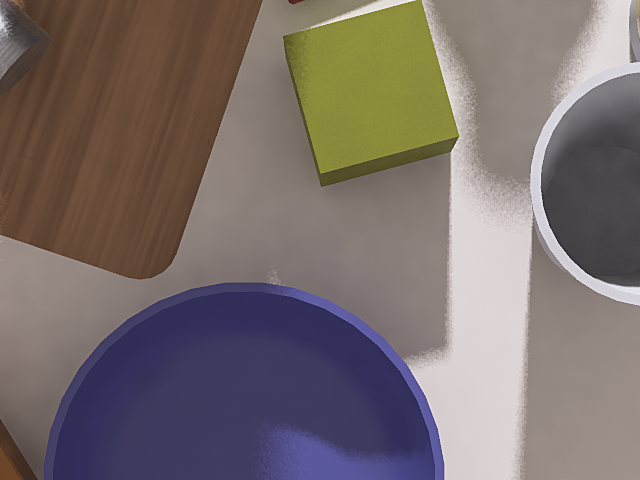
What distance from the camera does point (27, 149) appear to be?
70.5 cm

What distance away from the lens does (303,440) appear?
69.4 cm

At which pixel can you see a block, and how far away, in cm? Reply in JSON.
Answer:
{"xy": [371, 92], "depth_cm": 66.0}

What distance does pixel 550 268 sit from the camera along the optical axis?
701 millimetres

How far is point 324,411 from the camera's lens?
694mm

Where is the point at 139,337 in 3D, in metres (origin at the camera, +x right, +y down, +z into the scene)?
(-0.058, 0.031, 0.676)

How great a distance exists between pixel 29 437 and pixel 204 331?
70mm

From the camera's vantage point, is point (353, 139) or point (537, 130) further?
point (537, 130)

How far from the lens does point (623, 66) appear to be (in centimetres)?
60.5

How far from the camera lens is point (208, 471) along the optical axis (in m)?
0.693

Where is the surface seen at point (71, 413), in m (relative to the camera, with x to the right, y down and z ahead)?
(-0.079, 0.055, 0.670)

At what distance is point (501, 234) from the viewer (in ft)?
2.304

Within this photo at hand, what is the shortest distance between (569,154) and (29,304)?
7.31 inches

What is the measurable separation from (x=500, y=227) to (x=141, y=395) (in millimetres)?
131

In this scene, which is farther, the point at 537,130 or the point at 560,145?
the point at 537,130

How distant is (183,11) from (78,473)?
0.518 ft

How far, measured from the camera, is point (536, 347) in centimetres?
70.0
